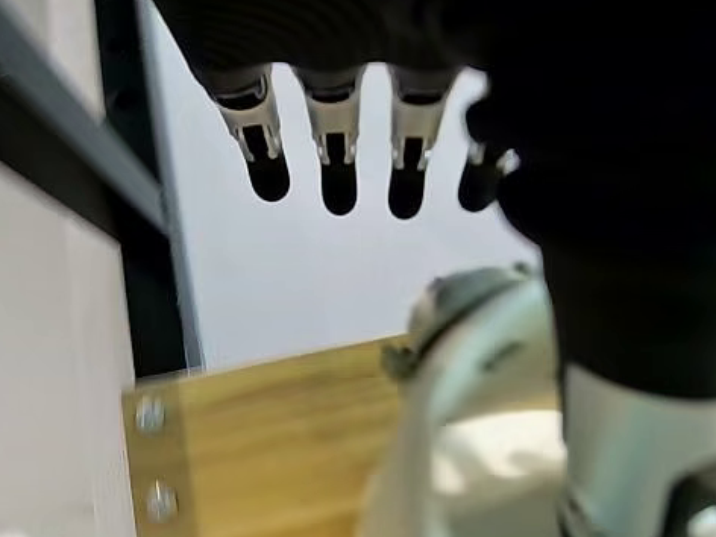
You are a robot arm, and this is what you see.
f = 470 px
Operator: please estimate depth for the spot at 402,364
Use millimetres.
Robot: 107 mm
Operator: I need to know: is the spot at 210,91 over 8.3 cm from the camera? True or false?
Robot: true
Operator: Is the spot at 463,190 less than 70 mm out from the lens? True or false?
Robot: false
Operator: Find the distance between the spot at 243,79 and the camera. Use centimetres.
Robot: 11.0 cm
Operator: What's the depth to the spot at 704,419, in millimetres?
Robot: 63 mm
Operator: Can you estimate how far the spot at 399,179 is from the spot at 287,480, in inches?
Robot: 4.5 in
